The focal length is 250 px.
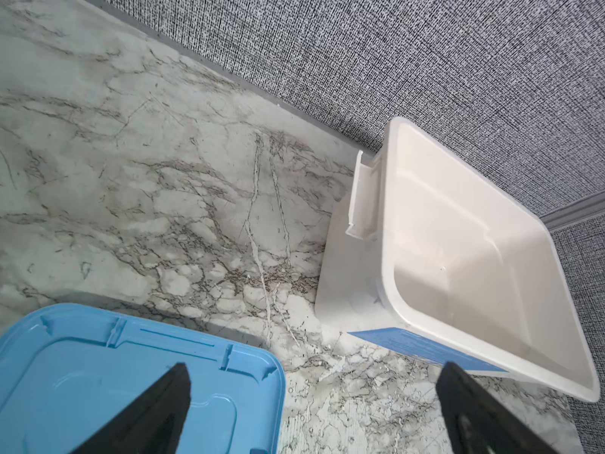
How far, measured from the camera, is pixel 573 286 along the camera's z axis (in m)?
0.619

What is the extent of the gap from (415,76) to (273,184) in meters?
0.322

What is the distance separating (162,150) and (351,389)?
1.260 feet

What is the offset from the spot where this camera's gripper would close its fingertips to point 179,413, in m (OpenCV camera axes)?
(-0.046, 0.006, -0.006)

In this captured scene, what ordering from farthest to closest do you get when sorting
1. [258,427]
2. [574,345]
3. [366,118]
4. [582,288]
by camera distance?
[582,288] > [366,118] > [574,345] > [258,427]

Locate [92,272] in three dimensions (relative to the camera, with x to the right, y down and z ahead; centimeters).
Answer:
(-20.7, 4.3, 26.0)

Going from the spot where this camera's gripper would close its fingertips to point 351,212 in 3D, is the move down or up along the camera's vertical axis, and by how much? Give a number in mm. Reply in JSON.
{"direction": "up", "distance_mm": 65}

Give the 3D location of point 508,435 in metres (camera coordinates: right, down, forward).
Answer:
(0.051, 0.048, 0.059)

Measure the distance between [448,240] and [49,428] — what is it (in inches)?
21.44

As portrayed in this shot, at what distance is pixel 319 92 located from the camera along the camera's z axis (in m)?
0.501

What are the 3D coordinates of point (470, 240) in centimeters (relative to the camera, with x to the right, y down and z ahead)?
(30.1, 2.2, 44.1)

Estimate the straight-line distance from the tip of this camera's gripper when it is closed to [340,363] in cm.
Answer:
27.1

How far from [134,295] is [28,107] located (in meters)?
0.230

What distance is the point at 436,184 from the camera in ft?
1.211

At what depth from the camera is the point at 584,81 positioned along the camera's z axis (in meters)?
0.422

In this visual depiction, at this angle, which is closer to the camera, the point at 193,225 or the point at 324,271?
the point at 193,225

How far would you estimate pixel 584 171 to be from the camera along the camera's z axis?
1.846 ft

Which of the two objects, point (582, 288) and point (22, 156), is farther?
point (582, 288)

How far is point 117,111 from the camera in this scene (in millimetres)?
338

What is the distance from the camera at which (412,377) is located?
371 millimetres

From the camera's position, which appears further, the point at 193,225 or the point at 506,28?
the point at 506,28

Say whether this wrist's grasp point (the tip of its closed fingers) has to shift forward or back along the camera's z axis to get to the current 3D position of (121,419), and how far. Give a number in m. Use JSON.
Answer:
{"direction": "back", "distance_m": 0.025}

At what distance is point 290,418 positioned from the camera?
0.282m

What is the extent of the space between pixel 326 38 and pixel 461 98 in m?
0.276

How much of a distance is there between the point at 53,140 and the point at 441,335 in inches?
16.98

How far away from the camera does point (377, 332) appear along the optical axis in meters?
0.286

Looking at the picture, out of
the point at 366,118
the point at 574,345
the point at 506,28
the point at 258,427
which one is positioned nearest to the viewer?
the point at 258,427
